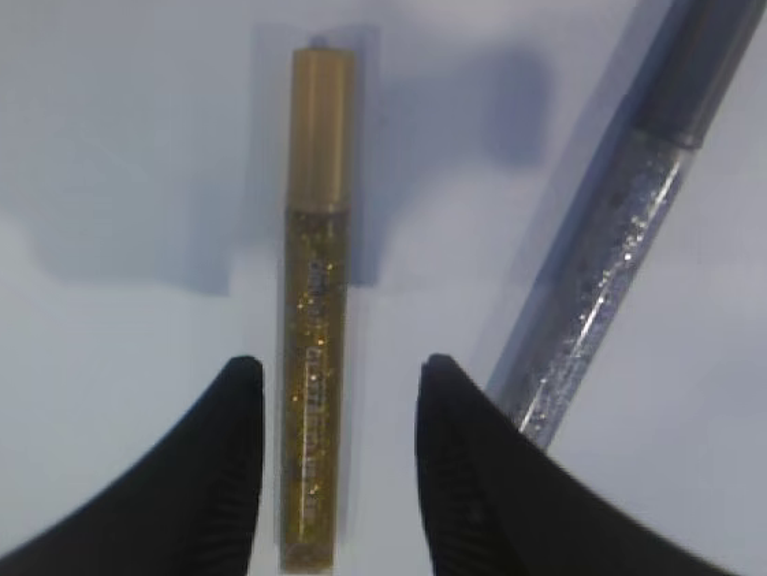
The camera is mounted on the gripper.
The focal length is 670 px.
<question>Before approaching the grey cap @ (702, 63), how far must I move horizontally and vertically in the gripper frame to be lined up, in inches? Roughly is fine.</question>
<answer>Right by 3 in / up by 2 in.</answer>
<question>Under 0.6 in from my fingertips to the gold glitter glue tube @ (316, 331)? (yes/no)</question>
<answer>No.</answer>
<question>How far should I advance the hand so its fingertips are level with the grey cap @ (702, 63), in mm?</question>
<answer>39 mm.</answer>
